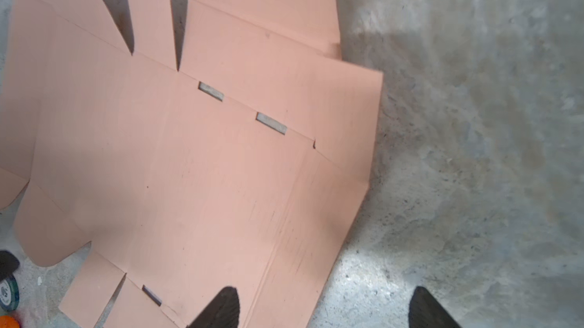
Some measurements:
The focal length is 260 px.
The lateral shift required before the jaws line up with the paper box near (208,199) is 6.6cm left.
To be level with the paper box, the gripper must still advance 7.3cm.
